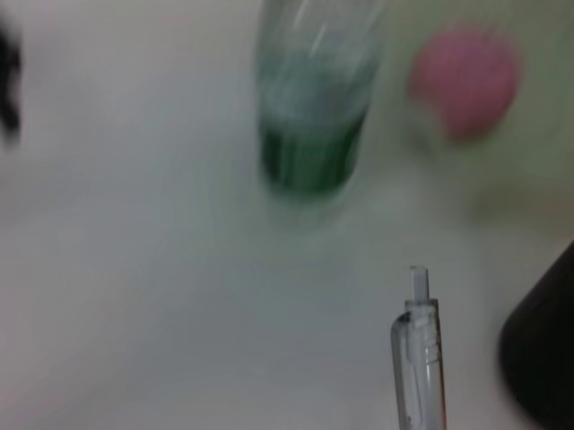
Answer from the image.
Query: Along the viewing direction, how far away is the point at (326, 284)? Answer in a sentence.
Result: From the viewpoint of this photo, the point at (326, 284) is 0.336 meters away.
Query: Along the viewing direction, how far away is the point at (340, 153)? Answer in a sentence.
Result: From the viewpoint of this photo, the point at (340, 153) is 0.283 meters away.
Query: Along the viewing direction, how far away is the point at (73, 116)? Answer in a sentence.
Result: From the viewpoint of this photo, the point at (73, 116) is 0.404 meters away.
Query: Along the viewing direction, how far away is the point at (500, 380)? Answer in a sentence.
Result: From the viewpoint of this photo, the point at (500, 380) is 0.305 meters away.
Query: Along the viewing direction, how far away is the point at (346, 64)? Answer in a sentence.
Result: From the viewpoint of this photo, the point at (346, 64) is 0.246 meters away.
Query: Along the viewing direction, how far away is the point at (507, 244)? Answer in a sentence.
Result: From the viewpoint of this photo, the point at (507, 244) is 0.353 meters away.
